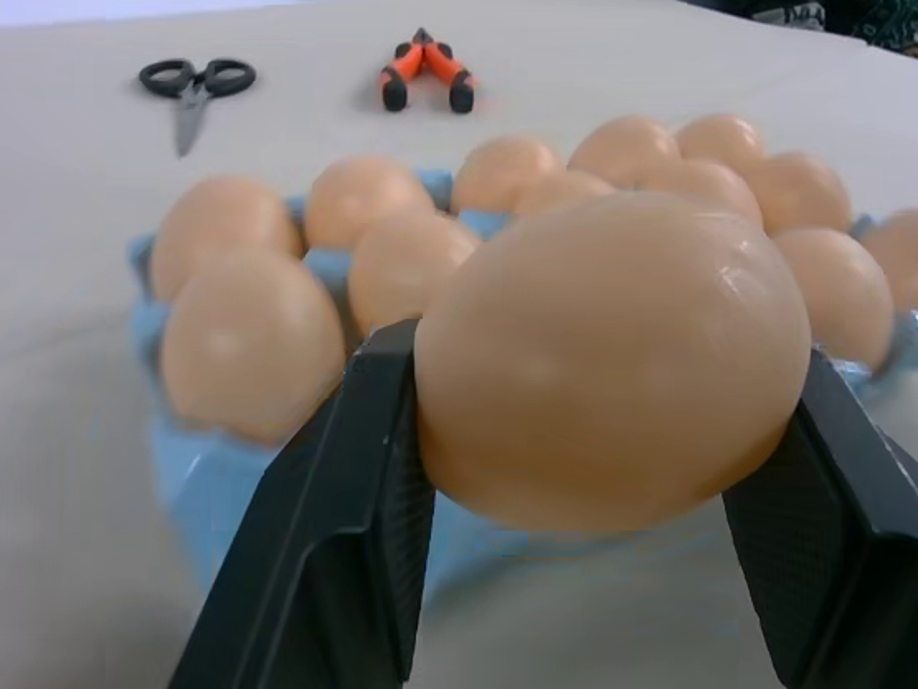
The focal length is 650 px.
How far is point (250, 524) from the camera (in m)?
0.06
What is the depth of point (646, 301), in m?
0.07
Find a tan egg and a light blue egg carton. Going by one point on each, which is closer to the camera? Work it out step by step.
Tan egg: pixel (611, 357), depth ≈ 6.7 cm
Light blue egg carton: pixel (207, 473), depth ≈ 12.6 cm
Compare the depths: 6.7 < 12.6
Answer: tan egg
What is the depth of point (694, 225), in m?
0.07
